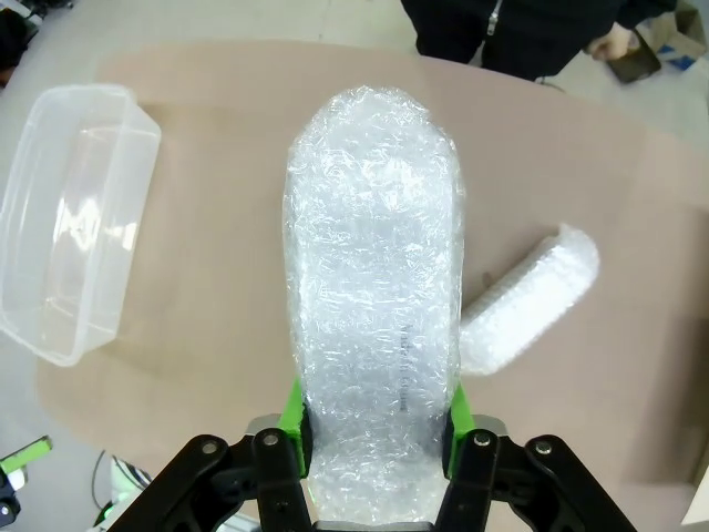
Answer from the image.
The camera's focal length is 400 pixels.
When point (152, 26) and point (358, 350) are compared by camera distance, the farther is point (152, 26).
When point (526, 479) and point (567, 27) are compared by camera distance, the farther is point (567, 27).
When point (338, 216) and point (245, 144) are compared by camera distance, the farther is point (245, 144).
In this image, the depth of point (536, 203) is roughly 402 millimetres.
